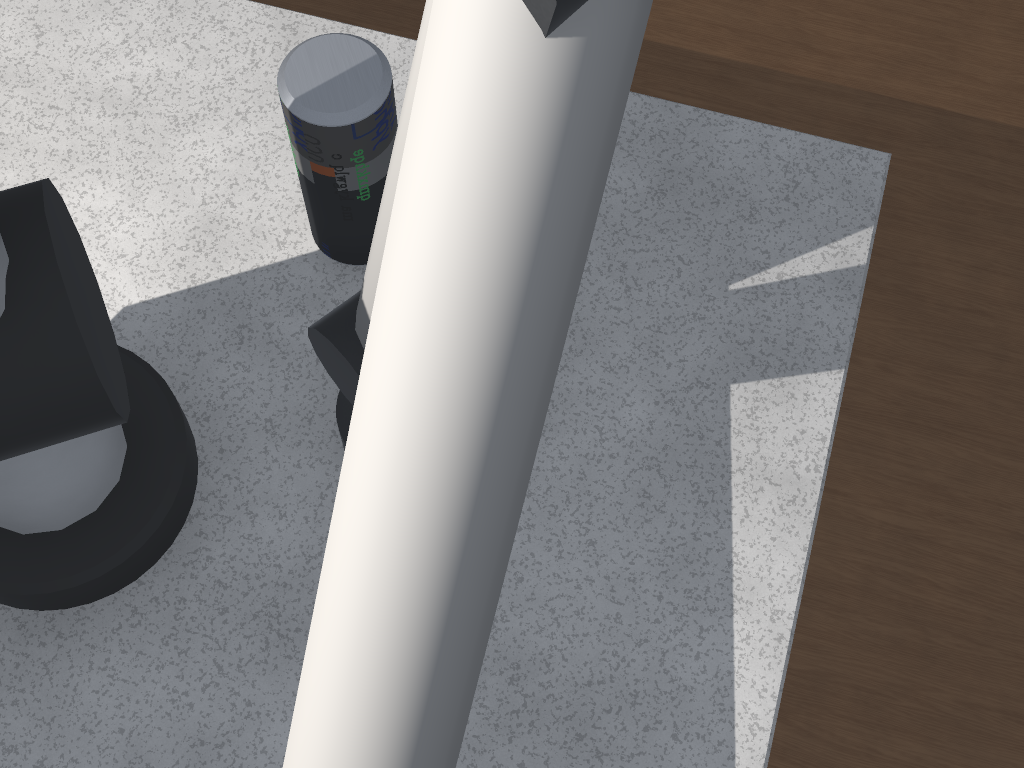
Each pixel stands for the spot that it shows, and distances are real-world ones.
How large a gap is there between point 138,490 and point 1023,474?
114.2 centimetres

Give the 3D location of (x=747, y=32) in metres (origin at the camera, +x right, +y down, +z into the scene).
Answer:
(0.309, -0.461, 1.754)

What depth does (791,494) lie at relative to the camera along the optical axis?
0.672 metres

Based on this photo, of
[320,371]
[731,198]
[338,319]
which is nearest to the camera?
[338,319]

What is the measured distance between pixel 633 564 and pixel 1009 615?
3.005 feet

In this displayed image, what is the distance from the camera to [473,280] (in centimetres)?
26.2

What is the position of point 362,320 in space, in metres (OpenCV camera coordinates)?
(-0.060, -0.025, 0.536)

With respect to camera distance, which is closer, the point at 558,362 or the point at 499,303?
the point at 499,303

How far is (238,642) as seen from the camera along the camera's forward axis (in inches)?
25.08

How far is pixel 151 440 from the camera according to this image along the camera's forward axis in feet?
2.109

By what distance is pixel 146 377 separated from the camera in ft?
2.155

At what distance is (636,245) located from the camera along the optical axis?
73.2 cm

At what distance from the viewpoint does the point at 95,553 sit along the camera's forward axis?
619mm

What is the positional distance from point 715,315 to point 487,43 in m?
0.483

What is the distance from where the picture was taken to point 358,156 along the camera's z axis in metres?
0.632

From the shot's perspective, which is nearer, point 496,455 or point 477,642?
point 496,455

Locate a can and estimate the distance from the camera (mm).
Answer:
(340, 137), 615 mm

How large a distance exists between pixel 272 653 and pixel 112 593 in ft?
0.272
